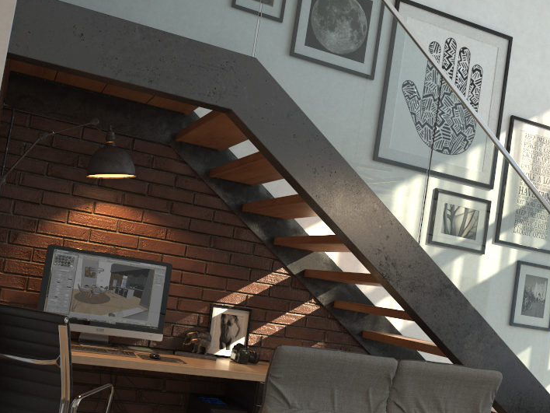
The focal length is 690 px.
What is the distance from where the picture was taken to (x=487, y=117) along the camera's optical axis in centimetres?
521

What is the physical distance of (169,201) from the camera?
428 cm

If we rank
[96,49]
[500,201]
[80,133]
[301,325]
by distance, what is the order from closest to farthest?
[96,49], [500,201], [80,133], [301,325]

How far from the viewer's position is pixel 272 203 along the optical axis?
396cm

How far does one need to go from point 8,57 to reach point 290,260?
2.26 m

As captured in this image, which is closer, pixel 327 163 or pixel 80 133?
pixel 327 163

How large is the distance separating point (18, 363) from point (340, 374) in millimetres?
1424

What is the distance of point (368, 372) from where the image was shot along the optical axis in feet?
10.6

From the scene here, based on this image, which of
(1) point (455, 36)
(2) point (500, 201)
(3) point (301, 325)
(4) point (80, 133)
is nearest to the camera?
(2) point (500, 201)

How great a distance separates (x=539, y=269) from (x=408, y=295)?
0.91m

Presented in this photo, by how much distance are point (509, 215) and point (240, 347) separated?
1.76 m

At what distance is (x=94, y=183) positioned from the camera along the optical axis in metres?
4.11

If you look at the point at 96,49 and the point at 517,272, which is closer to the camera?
the point at 96,49

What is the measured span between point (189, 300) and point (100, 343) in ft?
1.97

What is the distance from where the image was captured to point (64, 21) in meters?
2.93

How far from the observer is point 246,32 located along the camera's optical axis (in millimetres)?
3281

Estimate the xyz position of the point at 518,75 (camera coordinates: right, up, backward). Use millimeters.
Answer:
(1885, 1008, -5363)

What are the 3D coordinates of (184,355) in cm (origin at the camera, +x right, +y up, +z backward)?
(-54, -88, -407)

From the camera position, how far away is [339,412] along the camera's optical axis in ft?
10.4

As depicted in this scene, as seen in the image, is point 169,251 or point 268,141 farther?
point 169,251

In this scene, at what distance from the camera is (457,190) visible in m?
3.69

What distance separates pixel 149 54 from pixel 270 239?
1.77 metres

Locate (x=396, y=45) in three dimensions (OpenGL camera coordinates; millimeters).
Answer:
(627, 827, -3591)
